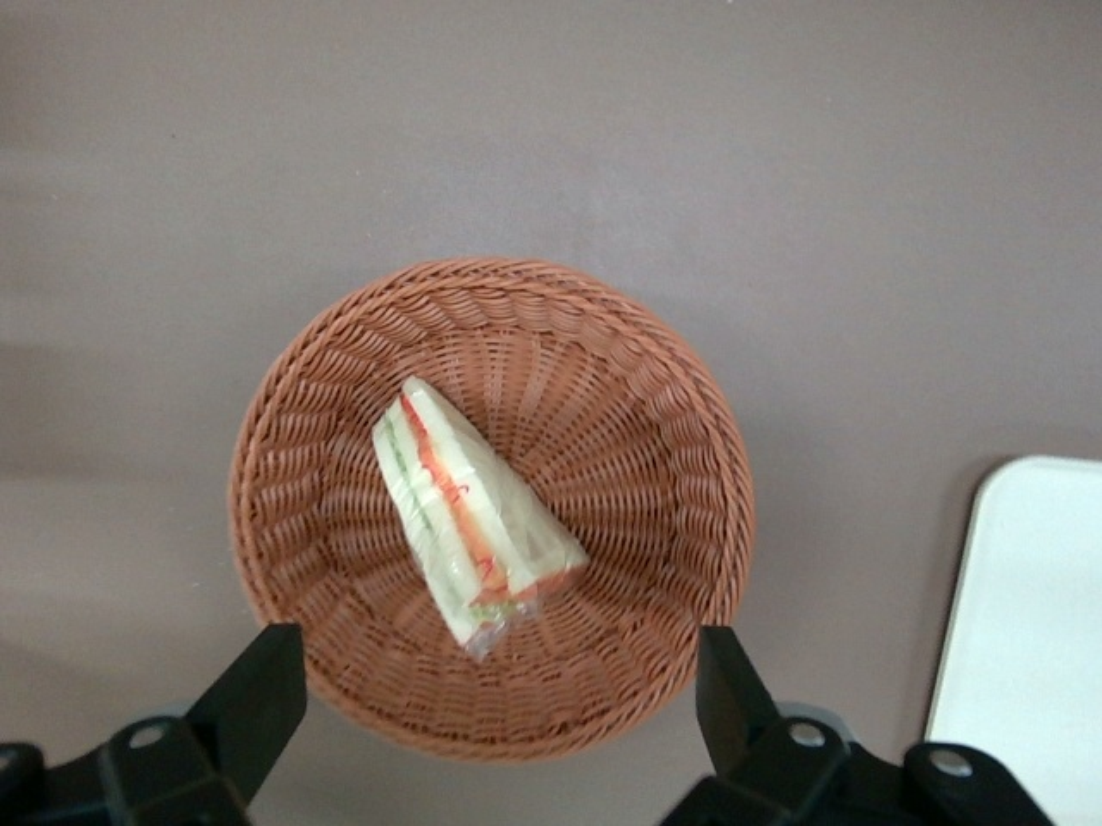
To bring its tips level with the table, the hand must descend 26 centimetres.
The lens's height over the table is 41 centimetres.
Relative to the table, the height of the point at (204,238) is 0 centimetres.
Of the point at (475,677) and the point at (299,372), the point at (299,372) is higher.
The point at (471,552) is 11 centimetres above the table.
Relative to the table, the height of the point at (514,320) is 2 centimetres.
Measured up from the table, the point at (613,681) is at 4 centimetres.
